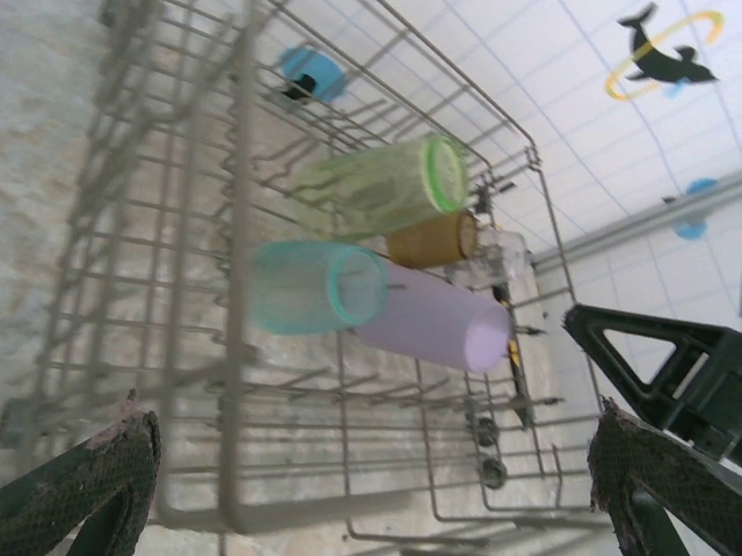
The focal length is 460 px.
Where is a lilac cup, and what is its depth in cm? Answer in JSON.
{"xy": [435, 324], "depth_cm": 37.8}
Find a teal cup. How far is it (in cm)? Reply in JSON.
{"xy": [313, 286], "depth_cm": 30.1}
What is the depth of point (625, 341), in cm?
81.6
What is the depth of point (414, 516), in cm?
45.0
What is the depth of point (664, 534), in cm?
8.0
